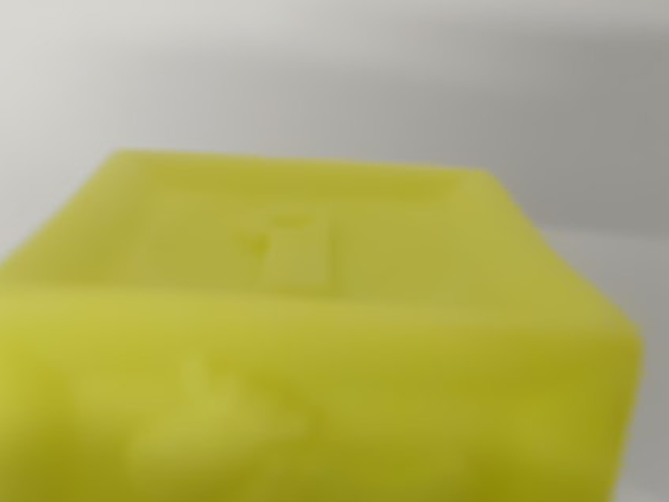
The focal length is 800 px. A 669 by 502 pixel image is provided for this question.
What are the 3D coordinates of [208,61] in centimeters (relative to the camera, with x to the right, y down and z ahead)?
(-3.7, -5.7, 23.6)

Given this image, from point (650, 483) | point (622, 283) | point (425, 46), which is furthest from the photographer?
point (650, 483)

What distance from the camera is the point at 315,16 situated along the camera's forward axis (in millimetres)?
233

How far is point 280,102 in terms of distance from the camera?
24.1 centimetres

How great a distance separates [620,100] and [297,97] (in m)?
0.097

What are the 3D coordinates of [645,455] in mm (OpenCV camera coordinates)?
(105, 69, 285)

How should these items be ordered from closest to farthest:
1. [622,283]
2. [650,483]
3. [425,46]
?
[425,46]
[622,283]
[650,483]

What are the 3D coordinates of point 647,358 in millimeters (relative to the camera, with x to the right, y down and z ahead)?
(102, 35, 273)

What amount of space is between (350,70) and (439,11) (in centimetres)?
3.1

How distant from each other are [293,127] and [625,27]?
101 mm

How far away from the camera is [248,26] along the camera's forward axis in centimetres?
23.3

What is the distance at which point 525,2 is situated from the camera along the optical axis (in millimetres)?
234

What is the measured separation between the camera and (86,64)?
0.235m

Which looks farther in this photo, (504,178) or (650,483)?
(650,483)

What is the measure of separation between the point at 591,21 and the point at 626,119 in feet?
0.105

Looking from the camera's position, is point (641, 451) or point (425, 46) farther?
point (641, 451)

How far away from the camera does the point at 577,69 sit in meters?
0.241

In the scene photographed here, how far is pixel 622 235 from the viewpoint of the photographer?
0.851ft

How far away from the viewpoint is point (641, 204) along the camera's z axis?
25.6 cm

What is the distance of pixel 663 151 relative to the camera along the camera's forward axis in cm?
25.1

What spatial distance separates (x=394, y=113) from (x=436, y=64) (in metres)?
0.019

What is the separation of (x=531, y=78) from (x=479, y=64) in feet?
0.054

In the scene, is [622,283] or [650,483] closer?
[622,283]
